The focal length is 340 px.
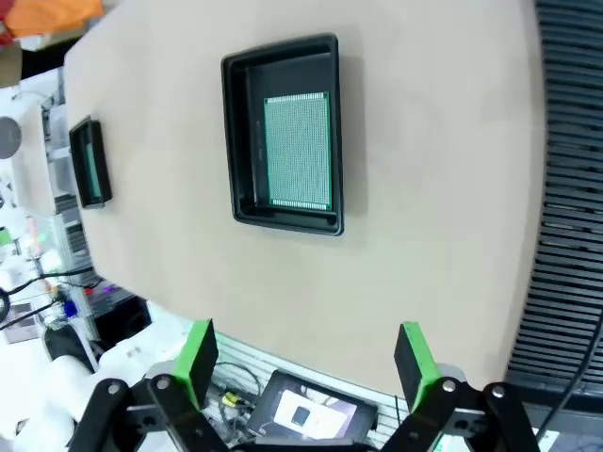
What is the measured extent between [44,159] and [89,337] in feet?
4.57

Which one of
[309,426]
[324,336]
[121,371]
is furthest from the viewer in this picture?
[121,371]

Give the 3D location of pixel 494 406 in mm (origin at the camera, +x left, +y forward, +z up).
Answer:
(-58, 80, -51)

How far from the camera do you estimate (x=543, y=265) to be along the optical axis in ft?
0.74

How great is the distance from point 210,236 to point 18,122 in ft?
6.34

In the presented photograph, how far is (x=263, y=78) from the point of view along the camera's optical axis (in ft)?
1.12

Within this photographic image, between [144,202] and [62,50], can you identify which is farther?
[62,50]

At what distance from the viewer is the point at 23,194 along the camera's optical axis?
170.5cm

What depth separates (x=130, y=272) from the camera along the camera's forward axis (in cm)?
66.4

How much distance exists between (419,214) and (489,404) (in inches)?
9.18

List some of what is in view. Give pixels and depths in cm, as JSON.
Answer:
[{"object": "board", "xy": [299, 152], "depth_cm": 34.6}]

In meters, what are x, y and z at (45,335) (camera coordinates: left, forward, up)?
(1.475, 1.495, -0.580)

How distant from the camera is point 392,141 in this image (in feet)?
0.95

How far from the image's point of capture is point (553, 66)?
17.5cm

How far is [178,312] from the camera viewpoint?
0.59 meters

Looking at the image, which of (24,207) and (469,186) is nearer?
(469,186)

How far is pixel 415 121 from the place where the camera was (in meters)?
0.27

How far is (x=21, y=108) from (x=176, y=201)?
3112 millimetres
